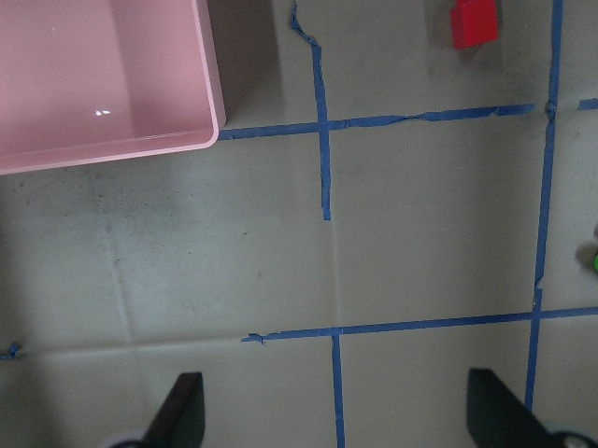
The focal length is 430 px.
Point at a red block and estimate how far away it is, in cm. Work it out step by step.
Pixel: (474, 18)
Edges: (451, 24), (497, 24)
Size in the image = 497 - 451 = 46 px
Physical size: about 4.1 cm
Depth = focal length * physical size / size in the image = 430 * 4.1 / 46 = 38.3 cm
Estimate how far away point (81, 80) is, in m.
0.437
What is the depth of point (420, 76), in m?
0.441
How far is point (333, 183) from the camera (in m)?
0.471
